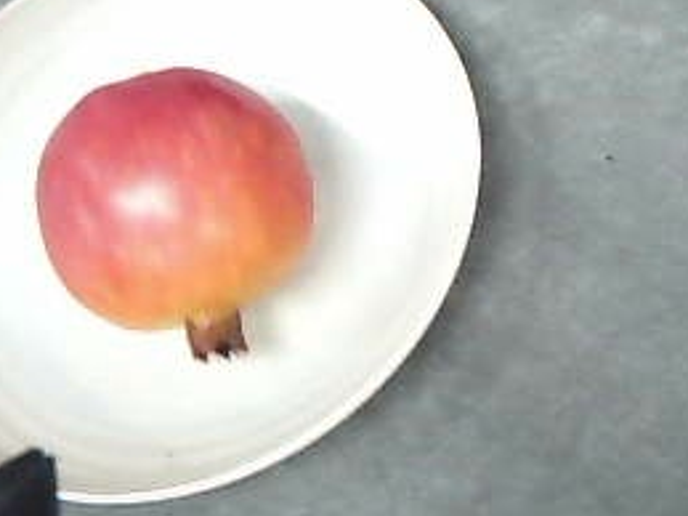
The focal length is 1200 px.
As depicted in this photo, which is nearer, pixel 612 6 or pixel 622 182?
pixel 622 182

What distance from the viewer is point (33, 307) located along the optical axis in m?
0.403

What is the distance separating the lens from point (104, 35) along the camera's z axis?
43.6cm

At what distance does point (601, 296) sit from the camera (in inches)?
14.28

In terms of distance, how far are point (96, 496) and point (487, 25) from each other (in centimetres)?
19.9

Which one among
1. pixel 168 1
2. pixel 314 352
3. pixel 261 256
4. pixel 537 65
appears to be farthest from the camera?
pixel 168 1

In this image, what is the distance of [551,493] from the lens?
34.3 centimetres

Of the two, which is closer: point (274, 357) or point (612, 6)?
point (274, 357)

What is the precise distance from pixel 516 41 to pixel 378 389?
13.0 centimetres

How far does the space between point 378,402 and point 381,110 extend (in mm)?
99

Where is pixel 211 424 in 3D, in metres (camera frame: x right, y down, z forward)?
(-0.040, 0.050, 0.373)

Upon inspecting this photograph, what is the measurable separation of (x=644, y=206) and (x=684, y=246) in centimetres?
1.9

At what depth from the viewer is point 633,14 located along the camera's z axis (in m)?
0.400

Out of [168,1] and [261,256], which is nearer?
[261,256]

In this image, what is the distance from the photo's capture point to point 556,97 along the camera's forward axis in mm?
395

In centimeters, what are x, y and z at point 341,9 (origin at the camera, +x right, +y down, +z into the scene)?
(-0.1, -8.5, 40.9)

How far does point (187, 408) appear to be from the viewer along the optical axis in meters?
0.378

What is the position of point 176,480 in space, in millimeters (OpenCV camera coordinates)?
(-47, 63, 353)

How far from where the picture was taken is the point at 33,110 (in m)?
0.432

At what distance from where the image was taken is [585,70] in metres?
0.396

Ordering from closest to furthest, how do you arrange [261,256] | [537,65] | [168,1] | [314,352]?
1. [261,256]
2. [314,352]
3. [537,65]
4. [168,1]

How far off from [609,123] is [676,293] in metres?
0.064

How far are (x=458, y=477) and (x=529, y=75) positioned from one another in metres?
0.138
